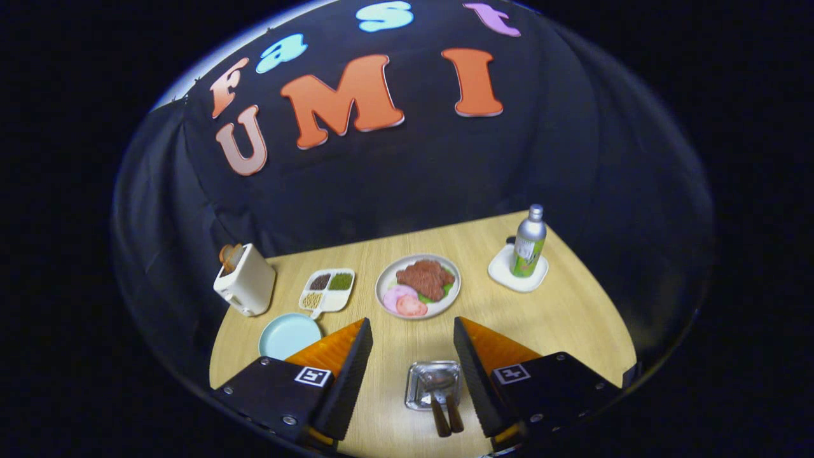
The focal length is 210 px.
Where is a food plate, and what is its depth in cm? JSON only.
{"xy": [418, 285], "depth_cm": 46.8}
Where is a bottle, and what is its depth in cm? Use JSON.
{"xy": [530, 243], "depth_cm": 35.9}
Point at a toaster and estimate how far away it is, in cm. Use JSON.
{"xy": [245, 281], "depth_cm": 43.5}
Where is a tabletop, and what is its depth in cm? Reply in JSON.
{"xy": [572, 318], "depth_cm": 31.3}
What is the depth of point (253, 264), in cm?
50.9
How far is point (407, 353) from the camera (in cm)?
34.7
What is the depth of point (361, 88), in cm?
43.7
